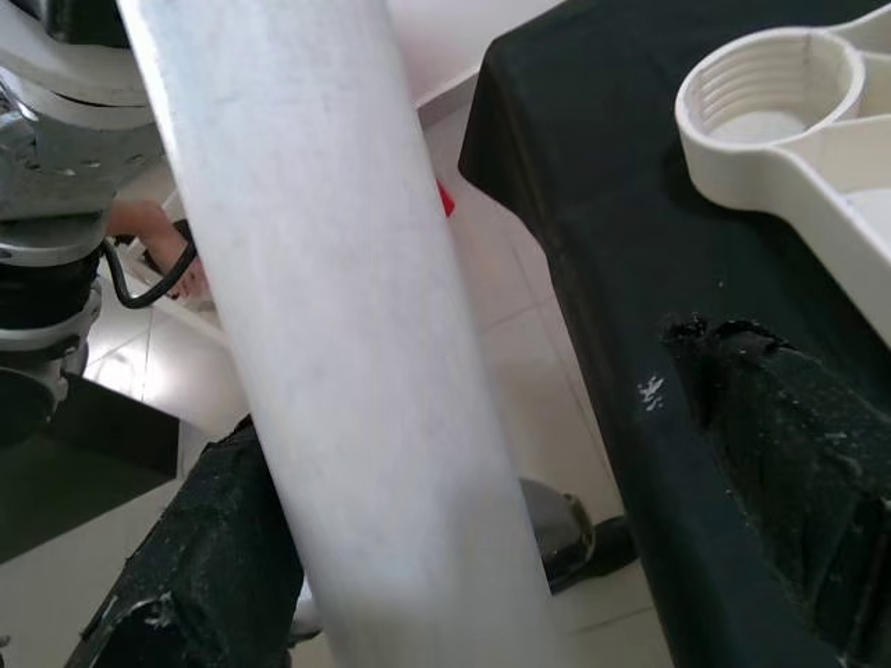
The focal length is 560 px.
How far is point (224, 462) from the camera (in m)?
0.077
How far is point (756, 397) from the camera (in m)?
0.077
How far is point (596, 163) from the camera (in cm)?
29.7
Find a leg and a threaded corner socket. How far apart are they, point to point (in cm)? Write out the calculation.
Leg: at (350, 350), depth ~ 6.3 cm
Threaded corner socket: at (773, 91), depth ~ 27.6 cm
Offset in the image plane ~ 20.8 cm
Depth offset = 27.6 - 6.3 = 21.3 cm
Straight-line distance = sqrt(offset in the image plane**2 + depth offset**2) = sqrt(20.8**2 + 21.3**2) = 29.8 cm
